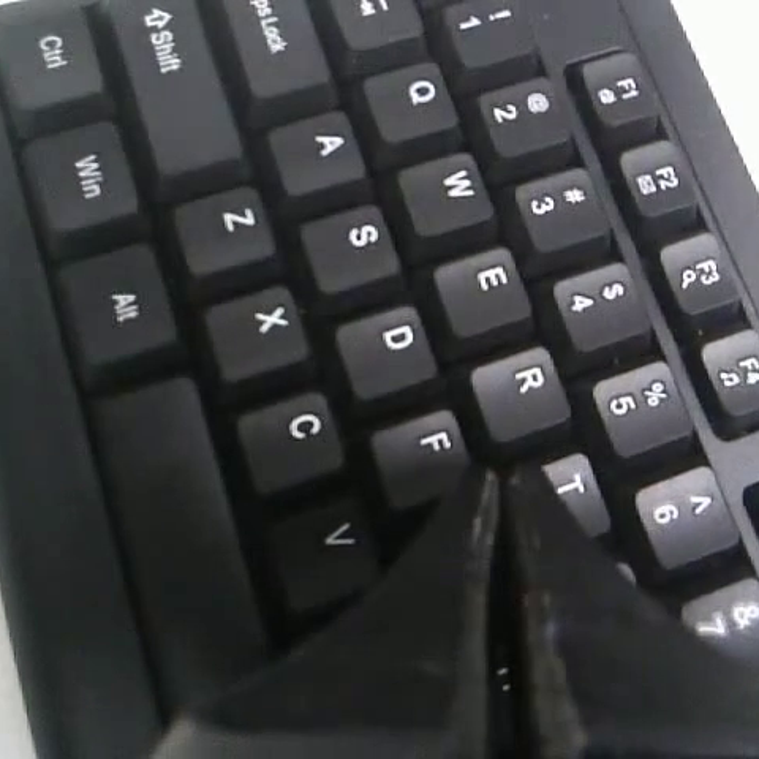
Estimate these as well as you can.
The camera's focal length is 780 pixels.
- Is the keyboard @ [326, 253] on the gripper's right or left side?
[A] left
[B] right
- A
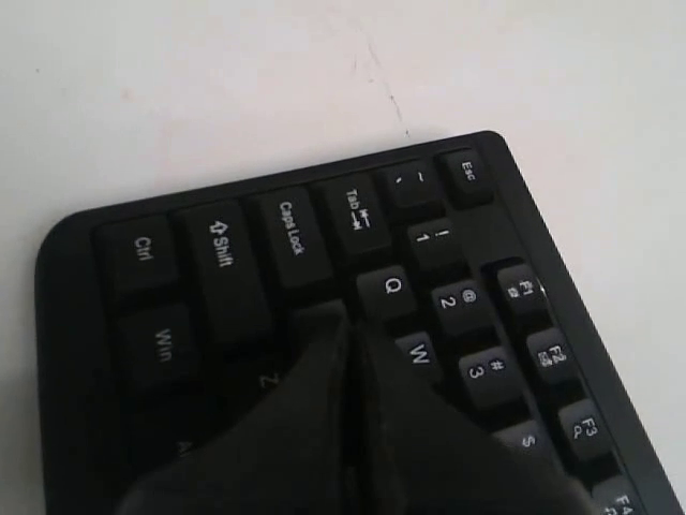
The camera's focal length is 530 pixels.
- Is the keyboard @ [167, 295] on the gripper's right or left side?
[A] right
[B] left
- B
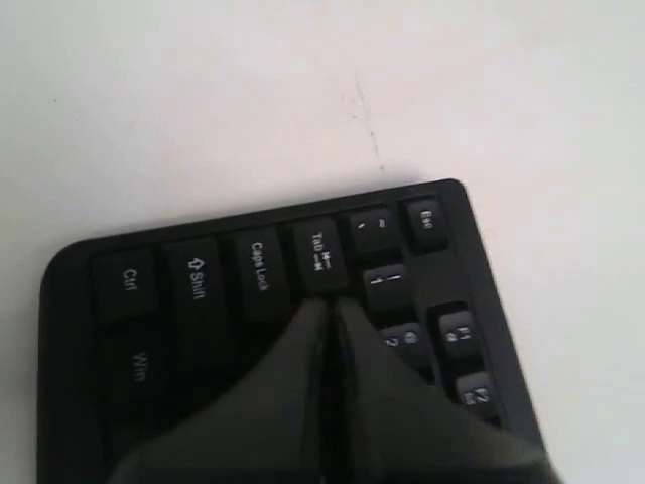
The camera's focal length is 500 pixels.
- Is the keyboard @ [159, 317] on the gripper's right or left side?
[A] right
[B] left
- B
